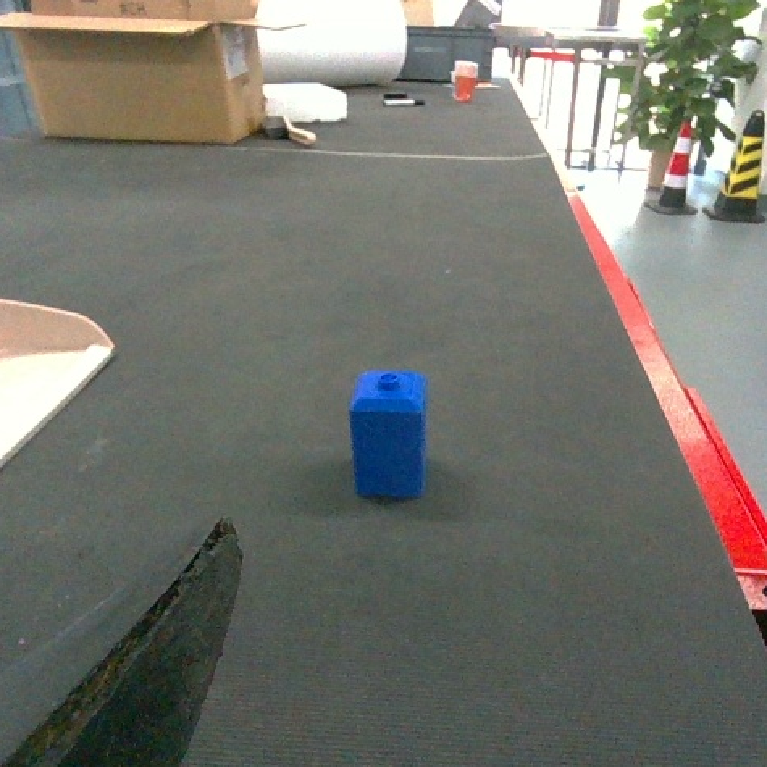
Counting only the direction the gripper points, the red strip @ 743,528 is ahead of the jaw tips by 250 millimeters.
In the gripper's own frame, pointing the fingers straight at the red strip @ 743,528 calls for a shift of 185 millimeters right and 216 millimeters down.
